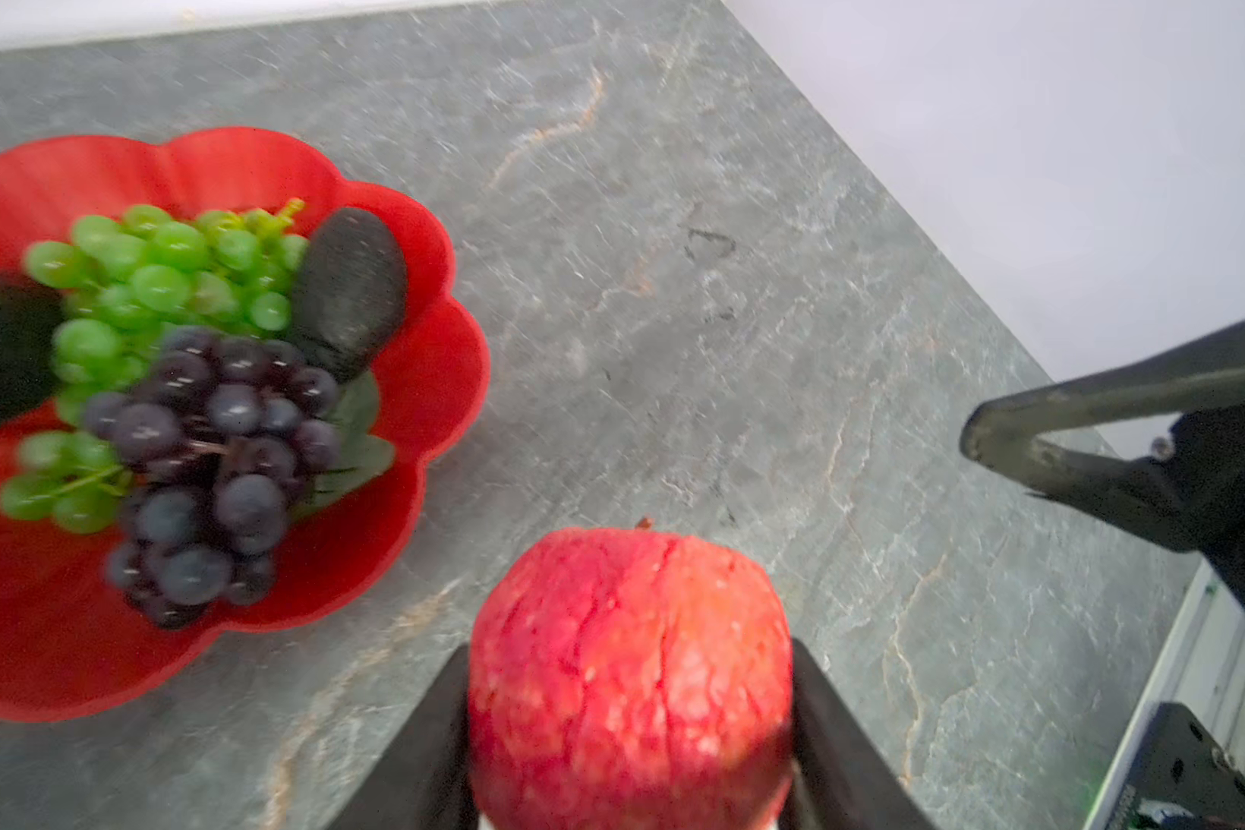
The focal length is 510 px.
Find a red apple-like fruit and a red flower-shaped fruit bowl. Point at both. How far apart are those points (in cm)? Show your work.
Red apple-like fruit: pixel (631, 635), depth: about 6.8 cm
Red flower-shaped fruit bowl: pixel (33, 642), depth: about 18.3 cm
Difference across the image: about 21.8 cm
Depth difference = 18.3 - 6.8 = 11.5 cm
Distance = sqrt(difference across the image^2 + depth difference^2) = sqrt(21.8^2 + 11.5^2) = 24.6 cm
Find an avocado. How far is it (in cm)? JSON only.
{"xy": [347, 300], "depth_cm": 25.0}
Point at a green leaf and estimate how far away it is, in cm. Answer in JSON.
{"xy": [367, 455], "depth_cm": 23.3}
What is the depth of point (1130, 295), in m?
0.414
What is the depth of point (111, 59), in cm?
33.4
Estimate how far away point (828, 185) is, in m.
0.494
